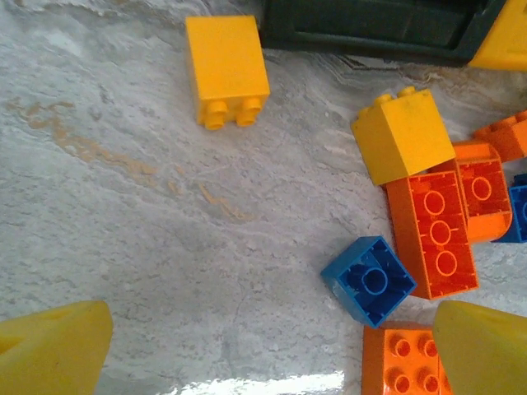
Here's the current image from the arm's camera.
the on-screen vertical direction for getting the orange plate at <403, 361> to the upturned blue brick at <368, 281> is up
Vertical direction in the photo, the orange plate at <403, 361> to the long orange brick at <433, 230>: up.
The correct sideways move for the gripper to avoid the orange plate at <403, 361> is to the left.
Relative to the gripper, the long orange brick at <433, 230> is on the right.
